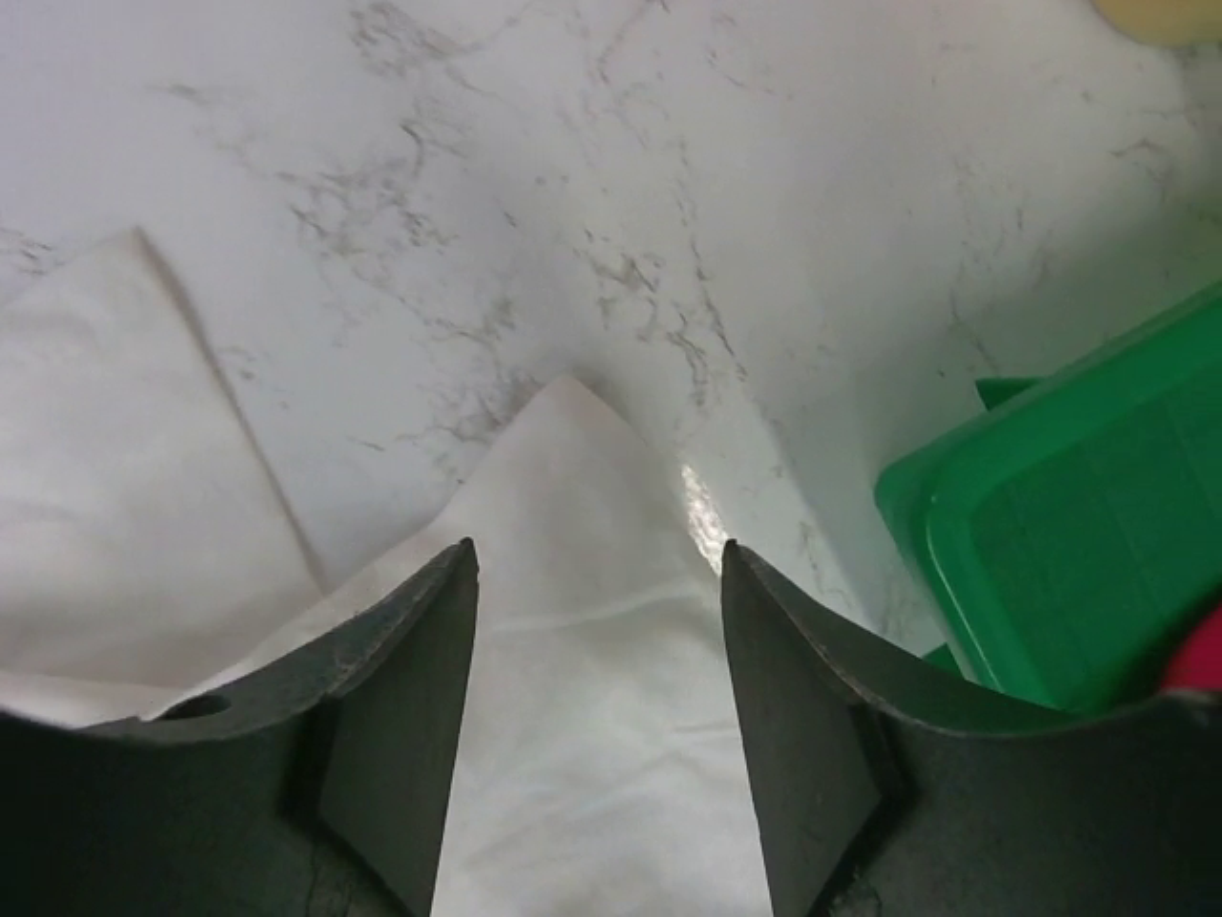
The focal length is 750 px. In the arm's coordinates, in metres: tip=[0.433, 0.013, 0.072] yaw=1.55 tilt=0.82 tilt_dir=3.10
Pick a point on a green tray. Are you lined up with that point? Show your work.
Green tray: at (1058, 524)
Where the gripper would land if lowered straight down: (594, 526)
Offset right in the image: about 0.131 m
Offset up in the image: about 0.000 m
Image right, in the arm's axes = (cos(yaw), sin(yaw)) = (cos(1.55), sin(1.55)) = (0.021, 1.000)
Image up, in the arm's axes = (-sin(yaw), cos(yaw)) = (-1.000, 0.021)
Move = offset right * image right + offset up * image up = 0.131 * (0.021, 1.000) + 0.000 * (-1.000, 0.021) = (0.003, 0.131) m
Target = tip + move = (0.433, 0.013) + (0.003, 0.131) = (0.436, 0.144) m
Length of the move = sqrt(0.003^2 + 0.131^2) = 0.131 m
Lined up (within 0.02 m)? 0.131 >= 0.02, so no
